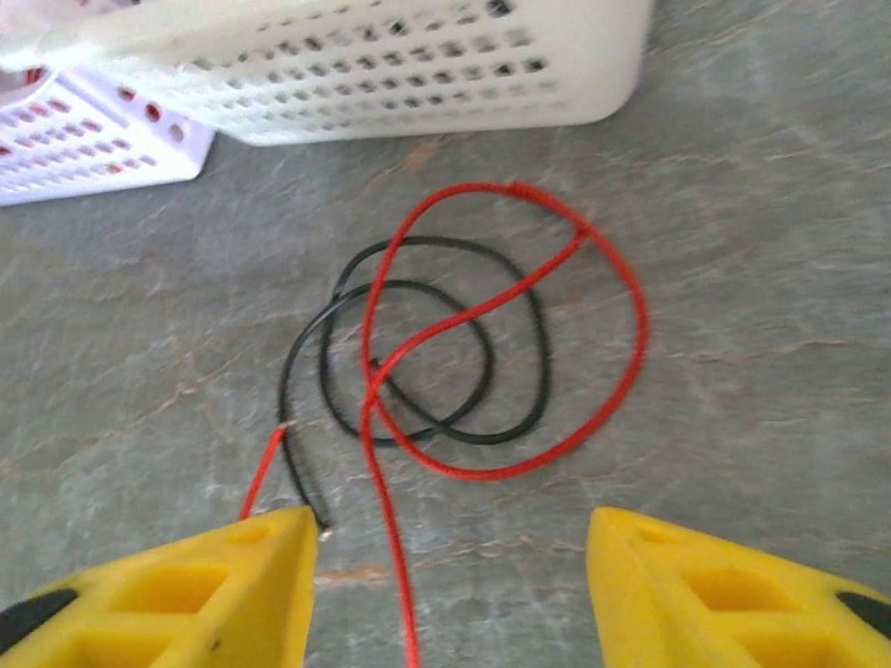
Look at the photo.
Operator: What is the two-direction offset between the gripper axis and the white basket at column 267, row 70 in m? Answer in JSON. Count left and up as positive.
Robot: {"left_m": 0.064, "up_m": 0.071}
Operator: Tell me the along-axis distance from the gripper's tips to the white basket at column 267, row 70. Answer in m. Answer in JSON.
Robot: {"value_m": 0.138}
